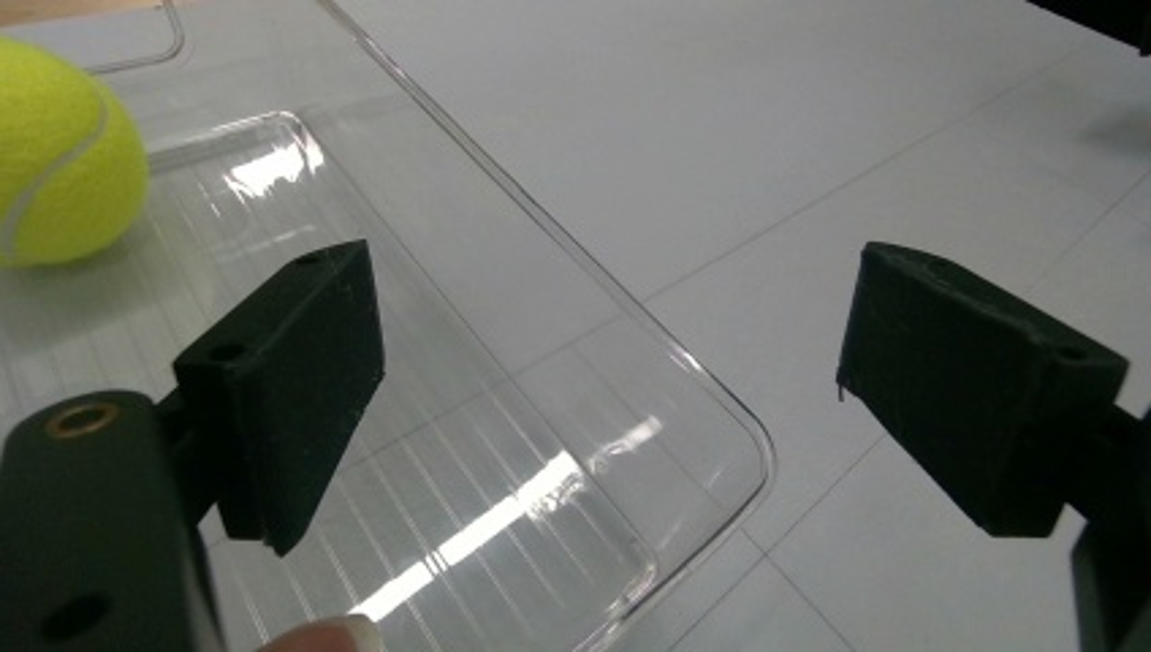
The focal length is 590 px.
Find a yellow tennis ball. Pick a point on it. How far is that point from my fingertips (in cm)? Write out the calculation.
Where the fingertips would meet: pixel (601, 300), depth ≈ 10.8 cm
Yellow tennis ball: pixel (55, 156), depth ≈ 16.5 cm
Ahead = object depth - fingertip depth = 16.5 - 10.8 = 5.7 cm
Right of the fingertips ≈ -15.2 cm
Down from the fingertips ≈ -4.3 cm
Distance = √(ahead² + right² + down²) = √(5.7² + (-15.2)² + (-4.3)²) = 16.8 cm
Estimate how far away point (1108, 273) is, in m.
0.281
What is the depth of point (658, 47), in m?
0.358
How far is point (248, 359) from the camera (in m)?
0.067
